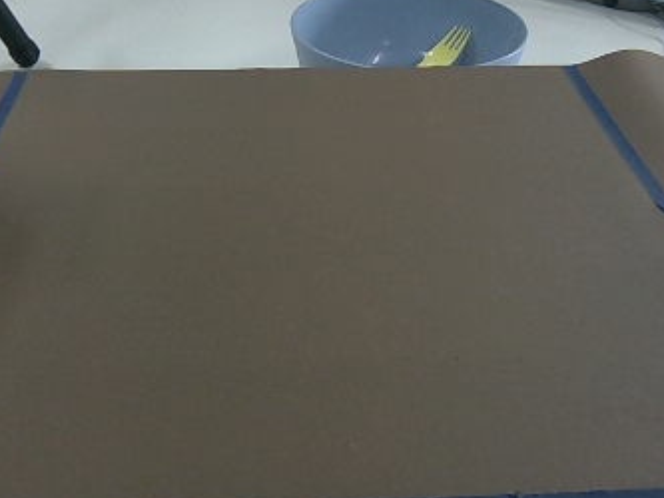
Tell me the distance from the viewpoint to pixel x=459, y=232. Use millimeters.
~501 mm

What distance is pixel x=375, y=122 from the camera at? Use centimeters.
~60.1 cm

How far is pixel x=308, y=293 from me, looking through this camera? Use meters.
~0.454 m

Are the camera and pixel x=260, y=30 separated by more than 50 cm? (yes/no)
yes

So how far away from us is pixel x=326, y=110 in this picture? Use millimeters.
~613 mm

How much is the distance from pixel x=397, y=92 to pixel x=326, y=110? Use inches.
~2.3 in

